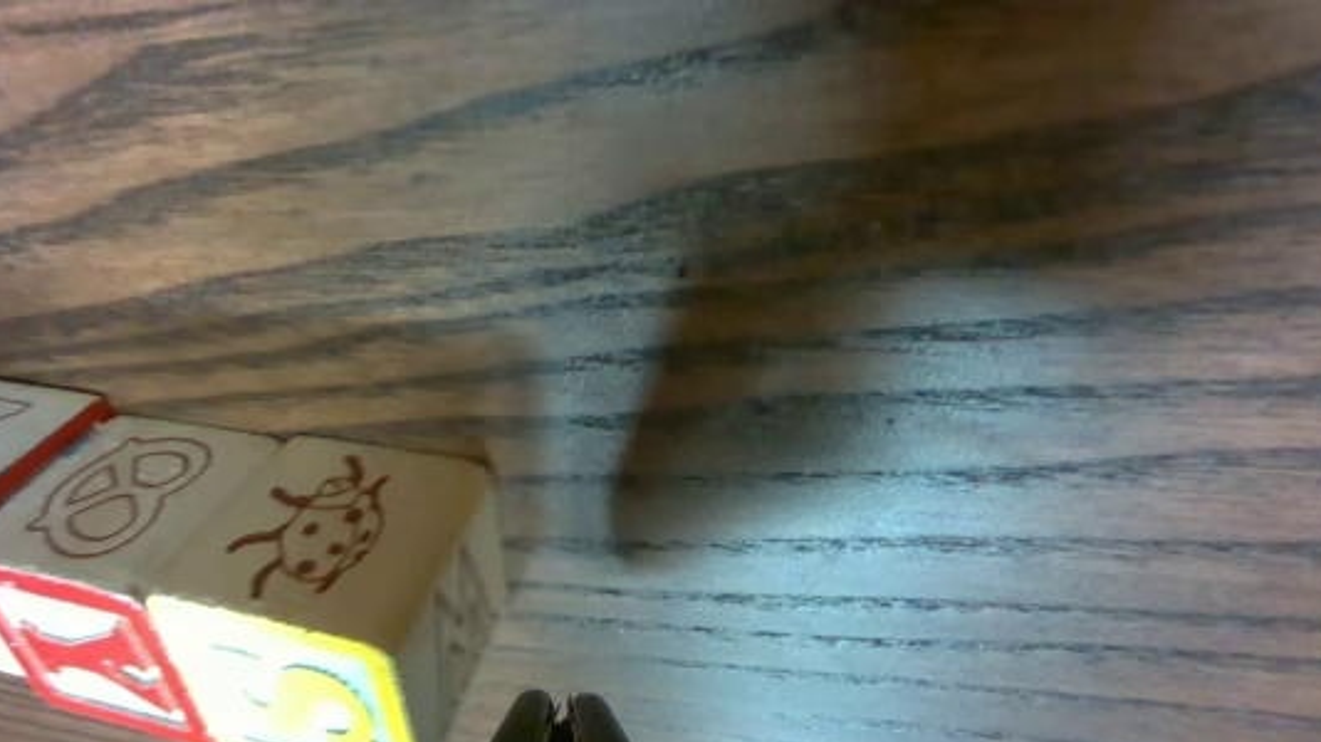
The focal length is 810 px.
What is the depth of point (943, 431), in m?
0.081
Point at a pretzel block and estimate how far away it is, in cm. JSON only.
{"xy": [60, 557], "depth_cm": 9.3}
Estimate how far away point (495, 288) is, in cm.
8.7
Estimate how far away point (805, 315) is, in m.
0.078
